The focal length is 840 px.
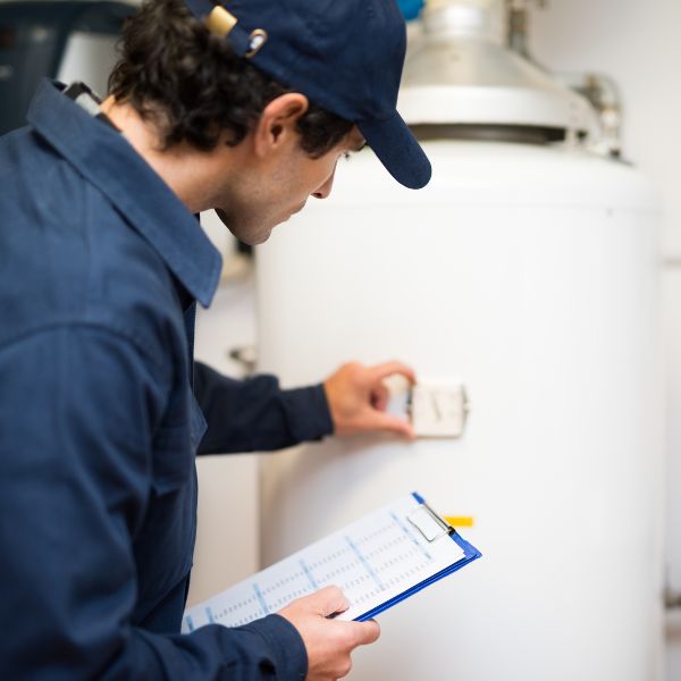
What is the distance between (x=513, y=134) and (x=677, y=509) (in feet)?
2.58

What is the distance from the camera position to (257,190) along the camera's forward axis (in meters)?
0.71

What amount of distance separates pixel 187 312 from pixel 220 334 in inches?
38.3

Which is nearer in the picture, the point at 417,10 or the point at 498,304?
the point at 498,304

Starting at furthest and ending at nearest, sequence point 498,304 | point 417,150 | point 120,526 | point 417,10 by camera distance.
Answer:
point 417,10, point 498,304, point 417,150, point 120,526

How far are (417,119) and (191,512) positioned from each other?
1.98 feet

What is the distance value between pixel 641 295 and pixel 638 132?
533 mm

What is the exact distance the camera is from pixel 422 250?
1005 mm

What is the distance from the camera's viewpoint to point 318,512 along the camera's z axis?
1.10 metres

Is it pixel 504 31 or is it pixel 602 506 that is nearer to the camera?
pixel 602 506

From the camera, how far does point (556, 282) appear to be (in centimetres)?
100

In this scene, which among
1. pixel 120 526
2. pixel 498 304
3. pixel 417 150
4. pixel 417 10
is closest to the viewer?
pixel 120 526

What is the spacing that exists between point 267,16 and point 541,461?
63 centimetres

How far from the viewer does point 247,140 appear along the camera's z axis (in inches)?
26.1

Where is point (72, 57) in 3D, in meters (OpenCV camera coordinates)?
(-0.46, -0.49, 1.45)

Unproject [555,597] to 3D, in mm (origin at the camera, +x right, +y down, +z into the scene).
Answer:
(265, 316, 1030)

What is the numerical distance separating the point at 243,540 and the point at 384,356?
0.89 meters

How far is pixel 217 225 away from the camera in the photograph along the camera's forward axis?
1.69 m

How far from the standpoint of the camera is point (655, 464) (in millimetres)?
1155

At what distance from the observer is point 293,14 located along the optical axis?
632 millimetres

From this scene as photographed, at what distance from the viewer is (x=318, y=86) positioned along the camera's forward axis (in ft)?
2.13

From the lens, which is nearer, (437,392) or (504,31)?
(437,392)

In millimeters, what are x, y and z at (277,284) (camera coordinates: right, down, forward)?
(-83, -74, 1107)
